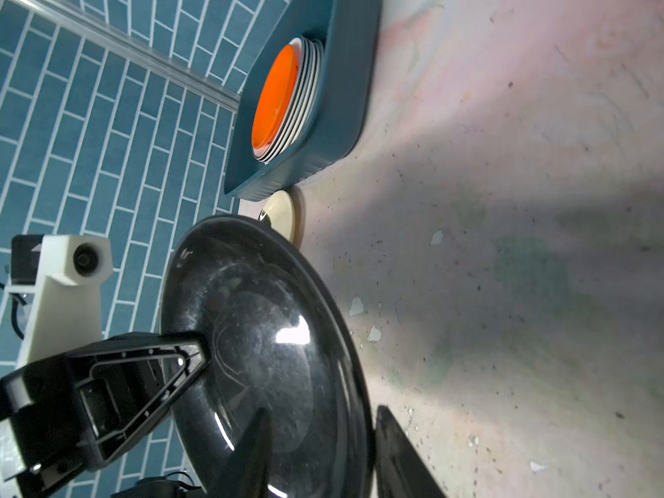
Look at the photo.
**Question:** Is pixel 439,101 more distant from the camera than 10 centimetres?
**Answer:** Yes

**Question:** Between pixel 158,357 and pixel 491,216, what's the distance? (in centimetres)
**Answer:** 21.9 centimetres

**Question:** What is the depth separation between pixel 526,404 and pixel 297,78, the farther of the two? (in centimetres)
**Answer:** 22.2 centimetres

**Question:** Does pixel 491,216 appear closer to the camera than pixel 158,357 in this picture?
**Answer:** No

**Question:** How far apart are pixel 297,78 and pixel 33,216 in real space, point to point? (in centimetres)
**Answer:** 57.6 centimetres

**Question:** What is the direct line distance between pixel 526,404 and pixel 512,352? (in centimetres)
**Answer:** 2.5 centimetres

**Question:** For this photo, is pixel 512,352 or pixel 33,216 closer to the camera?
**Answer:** Pixel 512,352

